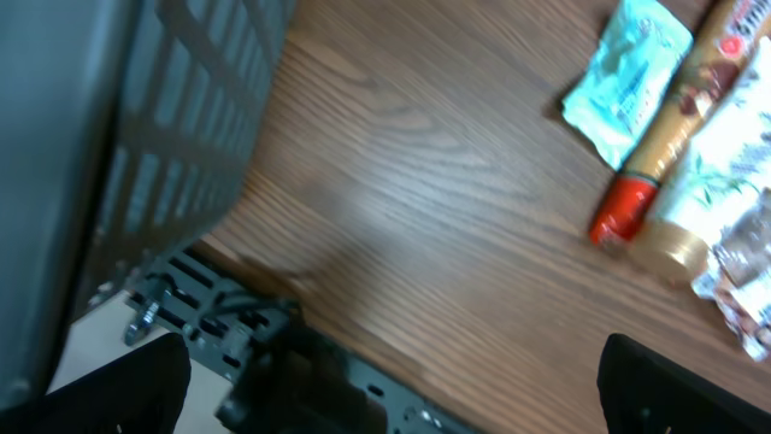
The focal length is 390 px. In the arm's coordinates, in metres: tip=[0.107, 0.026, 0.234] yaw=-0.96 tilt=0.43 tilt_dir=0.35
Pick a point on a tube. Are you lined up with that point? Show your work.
Tube: pixel (737, 24)
Spot straight below the gripper: (351, 245)
Error right in the picture: about 0.323 m
Error up in the picture: about 0.193 m
Picture right, in the arm's axes = (cos(yaw), sin(yaw)) = (cos(-0.96), sin(-0.96)) = (0.574, -0.819)
Picture up, in the arm's axes = (-sin(yaw), cos(yaw)) = (0.819, 0.574)
Move = error right * picture right + error up * picture up = 0.323 * (0.574, -0.819) + 0.193 * (0.819, 0.574) = (0.343, -0.154) m
Target = tip + move = (0.107, 0.026) + (0.343, -0.154) = (0.450, -0.128) m
Length of the move = sqrt(0.343^2 + (-0.154)^2) = 0.376 m
Lined up (within 0.02 m)? 0.376 >= 0.02, so no
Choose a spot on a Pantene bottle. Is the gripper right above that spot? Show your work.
Pantene bottle: pixel (718, 180)
Spot straight below the gripper: (351, 245)
Error right in the picture: about 0.278 m
Error up in the picture: about 0.058 m
Picture right, in the arm's axes = (cos(yaw), sin(yaw)) = (cos(-0.96), sin(-0.96)) = (0.574, -0.819)
Picture up, in the arm's axes = (-sin(yaw), cos(yaw)) = (0.819, 0.574)
Move = error right * picture right + error up * picture up = 0.278 * (0.574, -0.819) + 0.058 * (0.819, 0.574) = (0.207, -0.194) m
Target = tip + move = (0.107, 0.026) + (0.207, -0.194) = (0.314, -0.168) m
Length of the move = sqrt(0.207^2 + (-0.194)^2) = 0.284 m
Lined up (within 0.02 m)? 0.284 >= 0.02, so no
